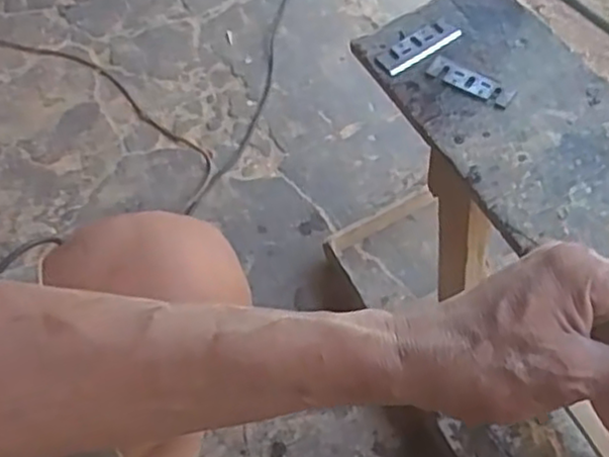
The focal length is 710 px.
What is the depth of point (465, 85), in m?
0.635
